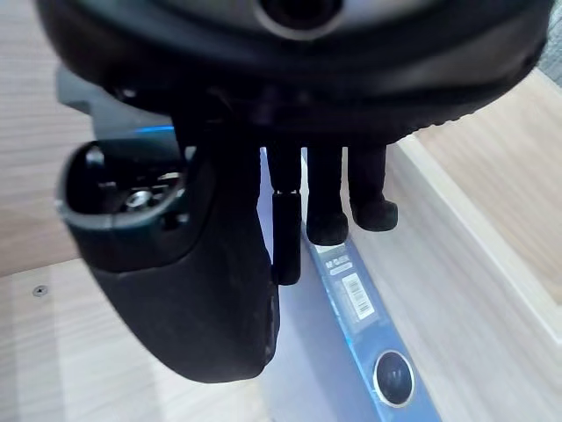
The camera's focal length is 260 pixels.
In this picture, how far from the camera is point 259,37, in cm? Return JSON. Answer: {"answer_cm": 3.9}
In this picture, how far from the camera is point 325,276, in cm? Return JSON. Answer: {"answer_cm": 19.3}
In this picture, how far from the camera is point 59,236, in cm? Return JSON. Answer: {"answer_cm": 27.8}
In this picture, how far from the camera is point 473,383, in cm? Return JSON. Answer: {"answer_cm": 13.6}
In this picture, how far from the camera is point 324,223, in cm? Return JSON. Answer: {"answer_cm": 12.2}
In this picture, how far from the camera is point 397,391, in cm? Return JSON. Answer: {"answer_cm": 16.8}
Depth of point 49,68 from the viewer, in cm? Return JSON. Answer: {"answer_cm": 15.3}
